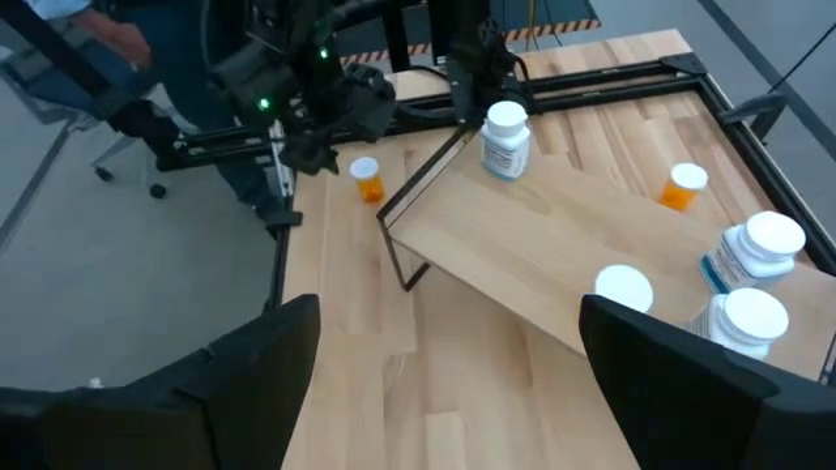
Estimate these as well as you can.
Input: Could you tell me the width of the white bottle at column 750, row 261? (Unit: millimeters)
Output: 51 mm.
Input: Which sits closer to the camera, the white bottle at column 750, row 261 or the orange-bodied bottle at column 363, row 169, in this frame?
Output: The white bottle.
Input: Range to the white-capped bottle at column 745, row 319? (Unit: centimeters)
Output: 30.3 cm.
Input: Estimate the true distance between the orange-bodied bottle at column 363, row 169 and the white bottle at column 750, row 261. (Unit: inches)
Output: 19.3 in.
